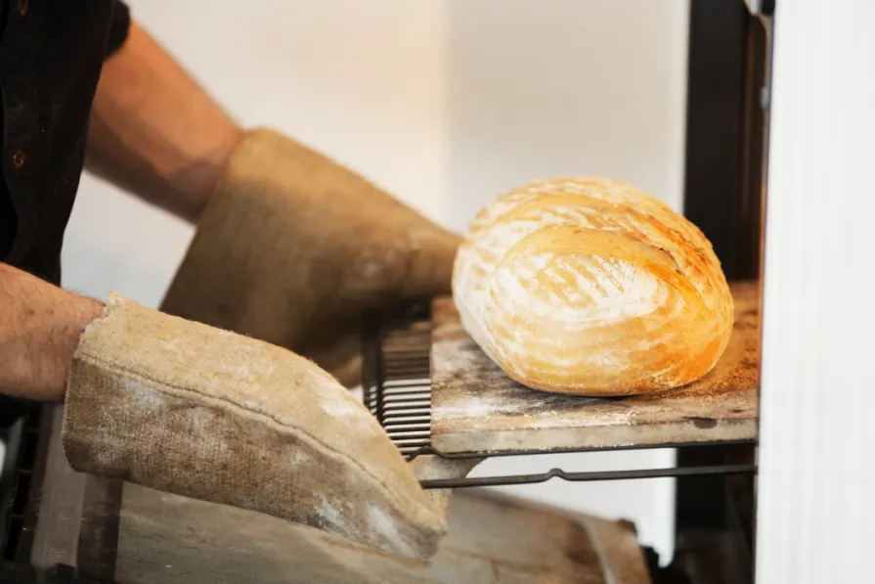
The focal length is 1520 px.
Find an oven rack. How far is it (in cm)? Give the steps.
Pixel: (413, 411)
Edge pixels: (362, 372), (755, 471)
Span in pixels = √((755 − 362)² + (471 − 372)²) = 405 px
True span ≈ 36.6 cm
Distance from the camera = focal length × true span ÷ span in pixels = 1520 × 36.6 ÷ 405 = 137.4 cm
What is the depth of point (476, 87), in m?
1.569
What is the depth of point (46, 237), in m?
1.232
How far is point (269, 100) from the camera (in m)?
1.526
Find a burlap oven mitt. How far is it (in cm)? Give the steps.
Pixel: (238, 429)
Edge pixels: (75, 361), (442, 516)
Span in pixels = √((442 − 75)² + (516 − 361)²) = 398 px
True span ≈ 27.6 cm
Distance from the camera = focal length × true span ÷ span in pixels = 1520 × 27.6 ÷ 398 = 105.4 cm
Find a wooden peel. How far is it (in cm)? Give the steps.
Pixel: (587, 420)
Edge pixels: (433, 405), (755, 389)
Span in pixels = √((755 − 433)² + (405 − 389)²) = 322 px
True span ≈ 24.1 cm
Distance from the camera = focal length × true span ÷ span in pixels = 1520 × 24.1 ÷ 322 = 113.8 cm
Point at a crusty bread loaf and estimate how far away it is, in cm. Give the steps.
Pixel: (592, 289)
Edge pixels: (457, 256), (731, 323)
Span in pixels = √((731 − 457)² + (323 − 256)²) = 282 px
True span ≈ 21.4 cm
Distance from the camera = focal length × true span ÷ span in pixels = 1520 × 21.4 ÷ 282 = 115.3 cm
